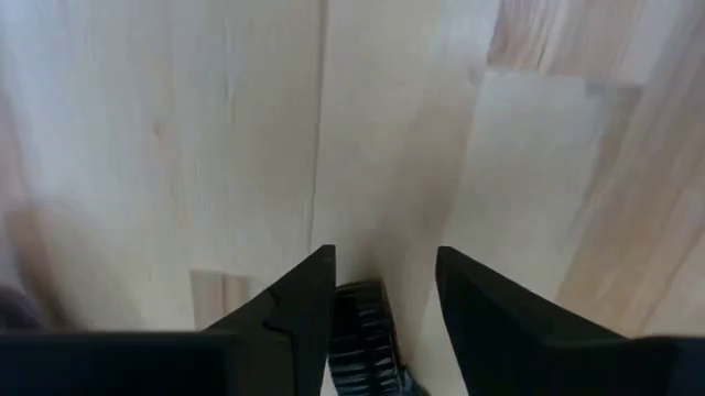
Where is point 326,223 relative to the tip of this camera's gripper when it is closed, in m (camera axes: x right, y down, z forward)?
(-0.019, -0.011, 0.010)

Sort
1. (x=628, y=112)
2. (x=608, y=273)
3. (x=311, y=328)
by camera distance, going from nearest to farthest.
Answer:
(x=311, y=328), (x=628, y=112), (x=608, y=273)

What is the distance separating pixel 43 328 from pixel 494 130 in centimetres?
17.6

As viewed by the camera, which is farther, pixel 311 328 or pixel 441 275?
pixel 441 275

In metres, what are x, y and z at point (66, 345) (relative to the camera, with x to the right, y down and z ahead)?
(-0.028, 0.015, 0.035)

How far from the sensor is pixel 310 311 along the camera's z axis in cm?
7.0

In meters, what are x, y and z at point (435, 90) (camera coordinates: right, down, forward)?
(0.023, -0.031, 0.100)

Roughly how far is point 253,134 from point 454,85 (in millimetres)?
60

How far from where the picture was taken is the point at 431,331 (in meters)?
0.135

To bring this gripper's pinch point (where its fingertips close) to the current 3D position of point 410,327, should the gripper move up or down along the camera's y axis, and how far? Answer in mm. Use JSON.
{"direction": "down", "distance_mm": 30}

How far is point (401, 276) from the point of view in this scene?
0.126m

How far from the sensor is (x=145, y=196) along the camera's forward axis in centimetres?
12.0

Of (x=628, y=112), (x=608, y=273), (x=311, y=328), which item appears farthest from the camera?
(x=608, y=273)

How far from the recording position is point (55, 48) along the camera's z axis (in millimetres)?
102

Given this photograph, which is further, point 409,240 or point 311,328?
point 409,240

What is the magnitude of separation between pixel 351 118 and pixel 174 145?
0.185ft

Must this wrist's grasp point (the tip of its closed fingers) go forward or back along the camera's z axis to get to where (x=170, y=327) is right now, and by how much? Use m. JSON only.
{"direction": "forward", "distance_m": 0.034}

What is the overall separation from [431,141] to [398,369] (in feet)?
0.255

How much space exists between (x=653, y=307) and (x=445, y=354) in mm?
75

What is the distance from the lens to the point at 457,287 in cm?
8.7

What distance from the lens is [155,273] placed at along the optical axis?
132 millimetres

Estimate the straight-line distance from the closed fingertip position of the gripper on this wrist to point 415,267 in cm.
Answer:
2.0

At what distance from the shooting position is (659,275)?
11.9 centimetres

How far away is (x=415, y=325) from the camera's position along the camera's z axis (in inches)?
5.30

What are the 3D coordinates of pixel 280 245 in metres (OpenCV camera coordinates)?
(-0.025, 0.016, 0.124)

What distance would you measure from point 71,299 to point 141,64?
0.331 feet
